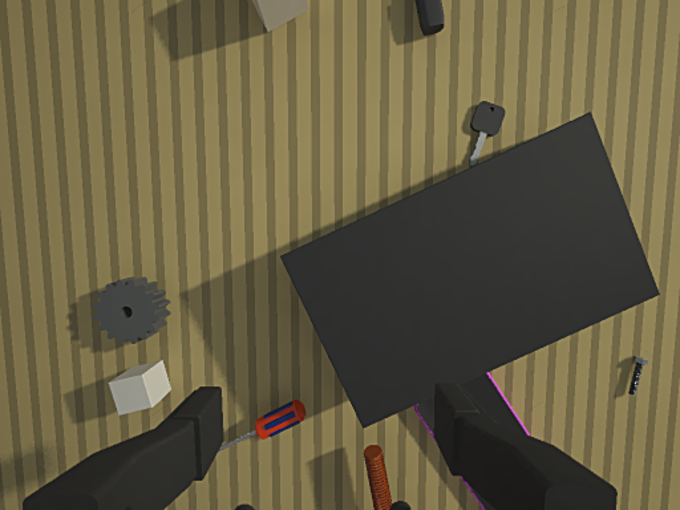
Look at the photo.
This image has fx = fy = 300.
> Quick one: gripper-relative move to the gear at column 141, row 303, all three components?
left by 0.15 metres, up by 0.02 metres and forward by 0.12 metres
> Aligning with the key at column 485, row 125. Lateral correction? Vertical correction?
right by 0.12 metres and up by 0.16 metres
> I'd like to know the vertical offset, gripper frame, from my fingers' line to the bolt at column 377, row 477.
down by 0.12 metres
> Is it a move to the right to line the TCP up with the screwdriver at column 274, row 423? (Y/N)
N
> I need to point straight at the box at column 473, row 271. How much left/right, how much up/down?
right by 0.10 metres and up by 0.05 metres
